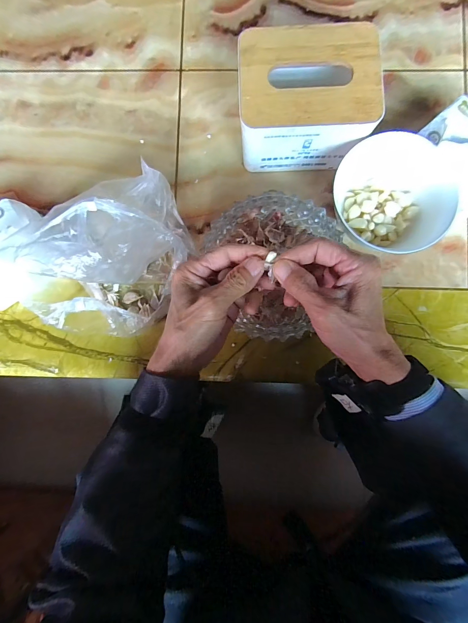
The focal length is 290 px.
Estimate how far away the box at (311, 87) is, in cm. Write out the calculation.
Endpoints: (311, 24), (311, 170)
Actual size ≈ 18.4 cm
Size in the image = 170 − 24 = 146 px
Distance = focal length × actual size / size in the image = 290 × 18.4 / 146 = 36.5 cm
